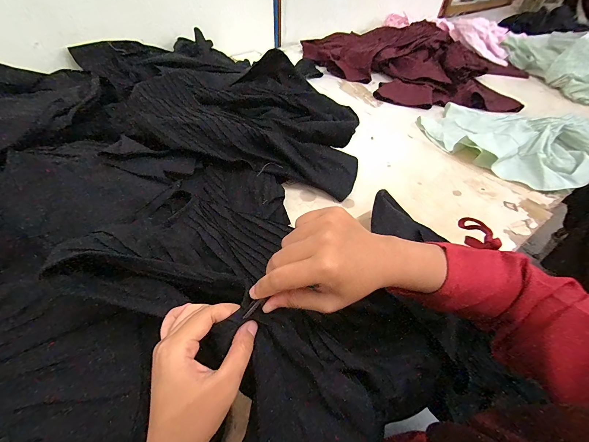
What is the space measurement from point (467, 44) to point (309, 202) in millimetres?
1090

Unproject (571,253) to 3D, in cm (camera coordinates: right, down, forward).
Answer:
(110.1, 12.8, 109.7)

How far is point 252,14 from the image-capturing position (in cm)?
103.3

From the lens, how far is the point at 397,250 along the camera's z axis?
245mm

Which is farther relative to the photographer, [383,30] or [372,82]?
[383,30]

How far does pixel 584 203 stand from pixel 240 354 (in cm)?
123.6

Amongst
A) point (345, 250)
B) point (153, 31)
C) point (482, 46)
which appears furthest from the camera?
point (482, 46)

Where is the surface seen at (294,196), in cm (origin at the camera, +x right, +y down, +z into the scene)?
(0.0, -5.4, 58.5)

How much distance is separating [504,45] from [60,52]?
5.228 feet

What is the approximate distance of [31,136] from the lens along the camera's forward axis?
0.49 m

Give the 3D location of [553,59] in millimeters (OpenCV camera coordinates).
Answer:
(907, -568, 952)

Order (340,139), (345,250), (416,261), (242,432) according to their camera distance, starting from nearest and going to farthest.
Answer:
(345,250)
(416,261)
(242,432)
(340,139)

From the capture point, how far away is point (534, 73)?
995 mm

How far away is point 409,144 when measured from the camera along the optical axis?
71.8 cm

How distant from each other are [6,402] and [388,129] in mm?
853

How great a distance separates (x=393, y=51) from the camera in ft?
3.28

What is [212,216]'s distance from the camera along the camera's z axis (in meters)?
0.44

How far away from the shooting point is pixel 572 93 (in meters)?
0.93

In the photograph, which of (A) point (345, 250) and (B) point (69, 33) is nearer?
(A) point (345, 250)

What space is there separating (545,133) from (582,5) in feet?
4.24

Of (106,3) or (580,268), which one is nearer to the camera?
(106,3)

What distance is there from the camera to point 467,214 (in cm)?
55.3

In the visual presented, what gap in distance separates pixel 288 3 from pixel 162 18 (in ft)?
1.65
